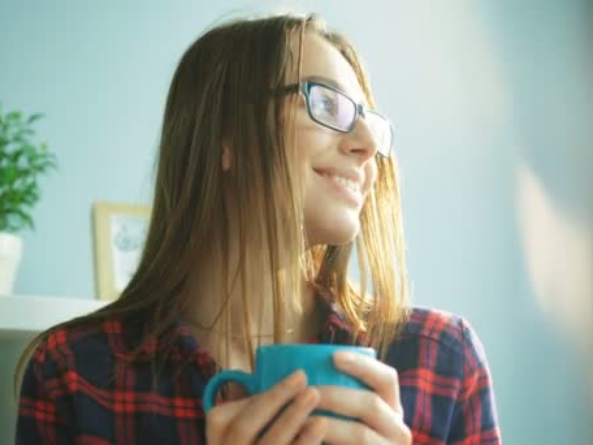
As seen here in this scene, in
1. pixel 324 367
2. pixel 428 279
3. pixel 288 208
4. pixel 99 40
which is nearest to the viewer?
pixel 324 367

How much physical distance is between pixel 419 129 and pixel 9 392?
4.34 feet

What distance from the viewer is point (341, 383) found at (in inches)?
23.9

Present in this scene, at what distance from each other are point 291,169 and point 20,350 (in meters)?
0.60

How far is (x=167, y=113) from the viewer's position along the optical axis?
3.47 ft

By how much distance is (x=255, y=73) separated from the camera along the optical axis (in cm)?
98

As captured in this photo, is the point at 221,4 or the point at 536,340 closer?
the point at 221,4

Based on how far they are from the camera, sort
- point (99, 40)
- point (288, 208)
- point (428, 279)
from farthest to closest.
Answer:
point (428, 279), point (99, 40), point (288, 208)

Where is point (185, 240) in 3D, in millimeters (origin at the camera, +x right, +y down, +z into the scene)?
(-137, 22, 991)

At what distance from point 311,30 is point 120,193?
2.48ft

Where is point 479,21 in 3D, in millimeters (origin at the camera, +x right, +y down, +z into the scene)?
(538, -591, 2366)

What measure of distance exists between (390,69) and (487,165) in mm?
416

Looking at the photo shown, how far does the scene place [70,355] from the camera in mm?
916

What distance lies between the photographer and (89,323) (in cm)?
97

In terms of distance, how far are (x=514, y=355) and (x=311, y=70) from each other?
1546 millimetres

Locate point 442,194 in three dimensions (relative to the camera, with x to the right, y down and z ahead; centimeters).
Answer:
(40, -8, 221)

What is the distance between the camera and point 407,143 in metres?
2.17

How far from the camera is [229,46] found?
1.01 m

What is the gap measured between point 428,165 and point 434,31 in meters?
0.39

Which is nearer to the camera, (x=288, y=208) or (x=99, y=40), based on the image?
(x=288, y=208)

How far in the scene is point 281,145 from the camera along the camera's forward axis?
0.92 m

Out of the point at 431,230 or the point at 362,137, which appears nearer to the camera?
the point at 362,137

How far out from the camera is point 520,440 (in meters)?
2.25
